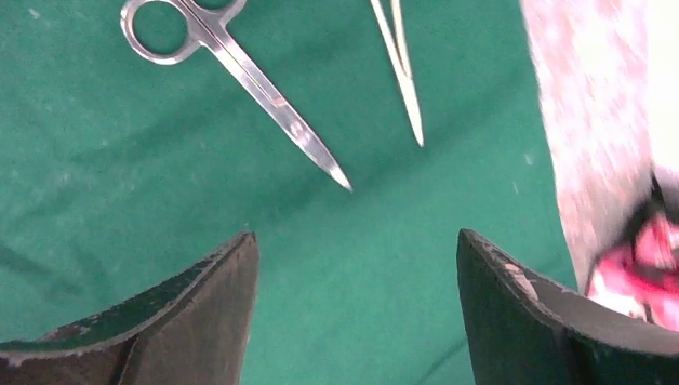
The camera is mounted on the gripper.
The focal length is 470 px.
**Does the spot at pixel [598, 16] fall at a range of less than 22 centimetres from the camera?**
No

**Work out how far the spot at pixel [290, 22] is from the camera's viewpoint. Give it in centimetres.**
It's roughly 20.9 centimetres from the lens.

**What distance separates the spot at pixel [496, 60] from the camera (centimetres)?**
About 27.3 centimetres.

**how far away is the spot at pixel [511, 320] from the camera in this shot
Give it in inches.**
3.6 inches or so.

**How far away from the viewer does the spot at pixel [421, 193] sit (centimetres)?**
I'd estimate 29.3 centimetres.

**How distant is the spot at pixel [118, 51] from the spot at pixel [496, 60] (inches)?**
My estimate is 8.0 inches.

